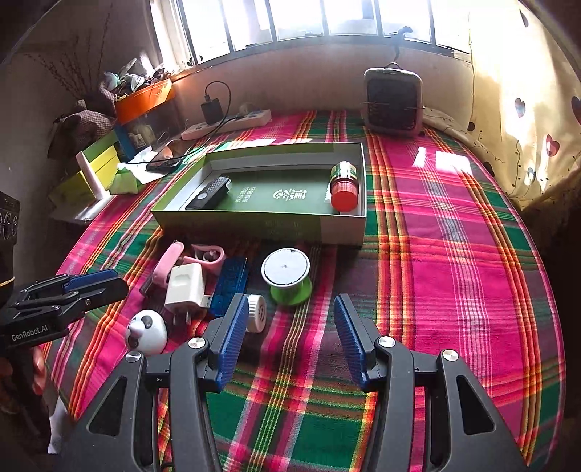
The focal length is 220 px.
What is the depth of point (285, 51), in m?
0.433
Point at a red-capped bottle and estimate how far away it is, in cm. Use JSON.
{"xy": [345, 185], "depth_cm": 21.1}
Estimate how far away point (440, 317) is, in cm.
13.6
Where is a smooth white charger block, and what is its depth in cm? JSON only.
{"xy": [185, 285], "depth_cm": 17.2}
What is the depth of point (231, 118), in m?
0.489
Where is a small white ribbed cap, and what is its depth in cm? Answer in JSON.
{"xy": [256, 312], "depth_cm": 14.3}
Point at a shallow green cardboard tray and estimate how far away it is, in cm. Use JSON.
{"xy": [261, 227], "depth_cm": 20.7}
